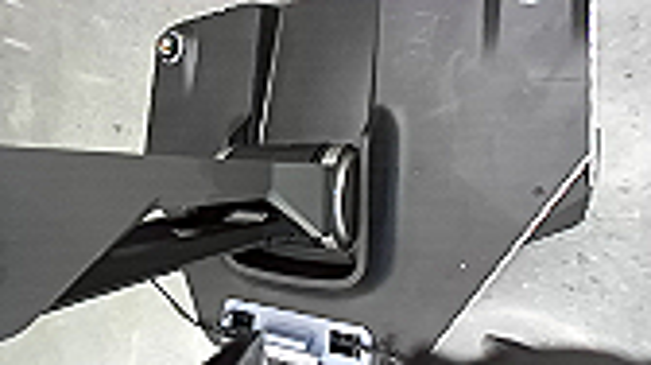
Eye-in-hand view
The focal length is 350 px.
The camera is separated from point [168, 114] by 0.61 meters.
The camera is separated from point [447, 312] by 0.38 meters.
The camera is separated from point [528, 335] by 0.62 meters.
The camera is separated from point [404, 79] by 0.43 meters.
